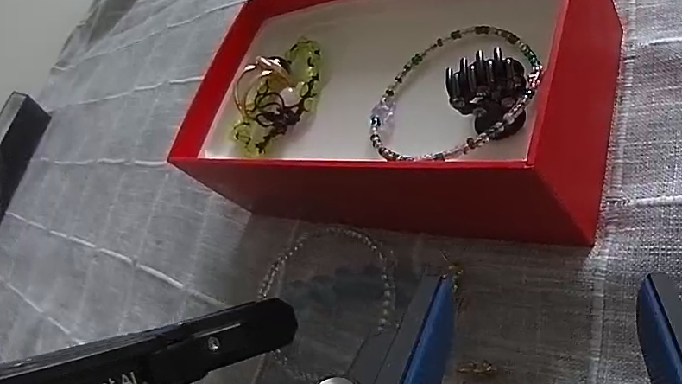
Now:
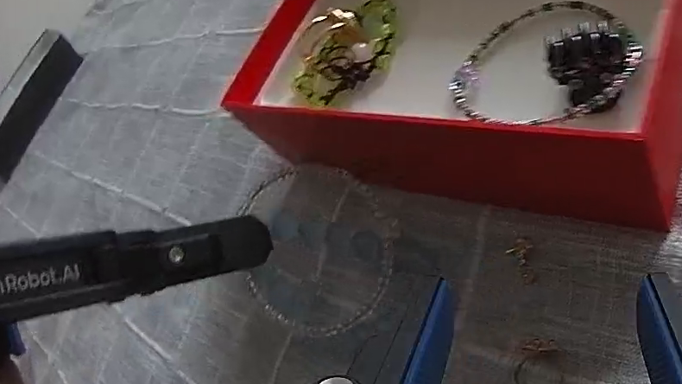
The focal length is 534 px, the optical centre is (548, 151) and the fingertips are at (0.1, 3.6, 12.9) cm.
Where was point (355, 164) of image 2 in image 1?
[293, 207]
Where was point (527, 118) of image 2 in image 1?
[434, 150]
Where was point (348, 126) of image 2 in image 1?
[281, 172]
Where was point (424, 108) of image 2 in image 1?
[346, 148]
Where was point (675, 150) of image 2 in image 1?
[592, 164]
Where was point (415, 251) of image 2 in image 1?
[359, 284]
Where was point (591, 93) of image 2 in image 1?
[493, 120]
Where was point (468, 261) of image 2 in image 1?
[407, 290]
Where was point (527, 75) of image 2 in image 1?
[438, 106]
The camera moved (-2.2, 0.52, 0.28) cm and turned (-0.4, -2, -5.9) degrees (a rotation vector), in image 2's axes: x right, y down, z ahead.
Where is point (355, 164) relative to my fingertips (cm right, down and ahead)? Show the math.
Same point in image 1: (293, 207)
Lens distortion: too large to triangulate
Estimated depth ≈ 20.2 cm
Right of the camera ≈ -7.6 cm
Down from the camera ≈ 0.5 cm
Offset = (right, down, depth) − fingertips = (-7.6, 0.5, 20.2) − (0.1, 3.6, 12.9) = (-7.7, -3.1, 7.3) cm
Would closing now pinch that exact spot? no
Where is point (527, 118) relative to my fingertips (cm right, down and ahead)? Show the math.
Same point in image 1: (434, 150)
Lens distortion: small
Without the rotation = (434, 150) rotated by (0.4, 2, 5.9) degrees = (454, 136)
Disparity in x = 454 − 527 = -73 px
Pixels from centre = 454 − 548 = -94 px
Depth = (focal length × move right − pixels from centre × move ahead) / disparity = (534 × (-2.2) − (-94) × 0.28) / (-73) = (-1174.8 − (-26.32)) / (-73) = -1148.48 / (-73) = 15.7 cm
Right of the camera = (x − centre x) × depth / focal length = (527 − 548) × 15.7 / 534 = -0.6 cm
Down from the camera = (y − centre y) × depth / focal length = (118 − 151) × 15.7 / 534 = -1.0 cm
Offset = (right, down, depth) − fingertips = (-0.6, -1.0, 15.7) − (0.1, 3.6, 12.9) = (-0.7, -4.6, 2.8) cm
Would closing now pinch that exact spot? no
